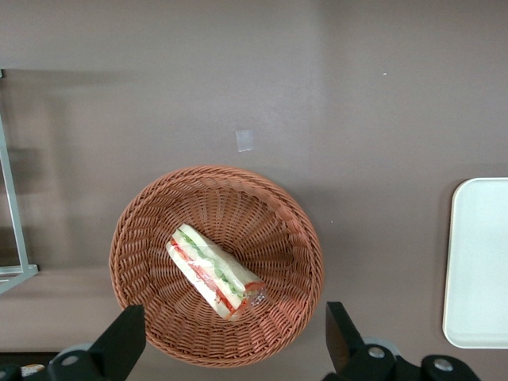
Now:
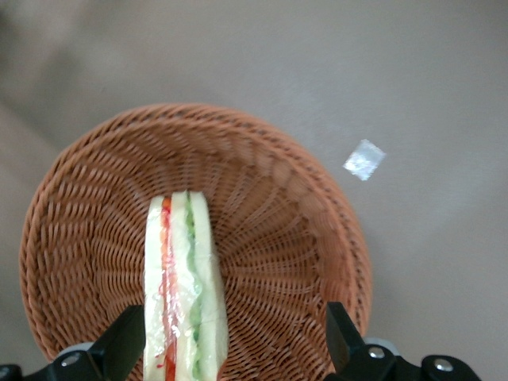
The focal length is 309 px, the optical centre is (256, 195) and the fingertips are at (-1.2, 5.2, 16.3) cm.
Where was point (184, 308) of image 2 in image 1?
[212, 274]
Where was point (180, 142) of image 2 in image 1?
[175, 193]
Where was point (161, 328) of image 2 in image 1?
[208, 288]
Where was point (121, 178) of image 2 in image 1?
[151, 229]
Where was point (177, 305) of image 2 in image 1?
[207, 275]
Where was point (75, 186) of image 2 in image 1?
[129, 244]
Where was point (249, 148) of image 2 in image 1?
[212, 180]
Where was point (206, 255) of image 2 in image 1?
[206, 246]
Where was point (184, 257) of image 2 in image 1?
[197, 255]
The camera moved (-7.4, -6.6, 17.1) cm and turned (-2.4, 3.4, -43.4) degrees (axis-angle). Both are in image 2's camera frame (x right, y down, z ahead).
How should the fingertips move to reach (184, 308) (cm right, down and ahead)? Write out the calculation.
Match in image 1: (212, 274)
Lens distortion: small
With the camera's turn undone = (212, 274) rotated by (2.4, -3.4, 43.4) degrees = (157, 204)
Parallax in y = 204 - 308 = -104 px
Pixels from centre = 204 - 195 = 9 px
Depth = (focal length * move down - pixels from centre * move ahead) / parallax = (309 * (-6.6) - 9 * 17.1) / (-104) = (-2039.4 - 153.9) / (-104) = -2193.3 / (-104) = 21.1 cm
Right of the camera = (x - centre x) * depth / focal length = (184 - 256) * 21.1 / 309 = -4.9 cm
Down from the camera = (y - centre y) * depth / focal length = (308 - 195) * 21.1 / 309 = 7.7 cm
From the fingertips = (right, down, depth) - fingertips = (-4.9, 7.7, 21.1) - (-1.2, 5.2, 16.3) = (-3.7, 2.5, 4.8) cm
Between the fingers? no
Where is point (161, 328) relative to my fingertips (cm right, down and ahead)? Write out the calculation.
Match in image 1: (208, 288)
Lens distortion: small
With the camera's turn undone = (208, 288) rotated by (2.4, -3.4, 43.4) degrees = (144, 211)
Parallax in y = 211 - 328 = -117 px
Pixels from centre = 211 - 195 = 16 px
Depth = (focal length * move down - pixels from centre * move ahead) / parallax = (309 * (-6.6) - 16 * 17.1) / (-117) = (-2039.4 - 273.6) / (-117) = -2313 / (-117) = 19.8 cm
Right of the camera = (x - centre x) * depth / focal length = (161 - 256) * 19.8 / 309 = -6.1 cm
Down from the camera = (y - centre y) * depth / focal length = (328 - 195) * 19.8 / 309 = 8.5 cm
From the fingertips = (right, down, depth) - fingertips = (-6.1, 8.5, 19.8) - (-1.2, 5.2, 16.3) = (-4.9, 3.3, 3.5) cm
Between the fingers? no
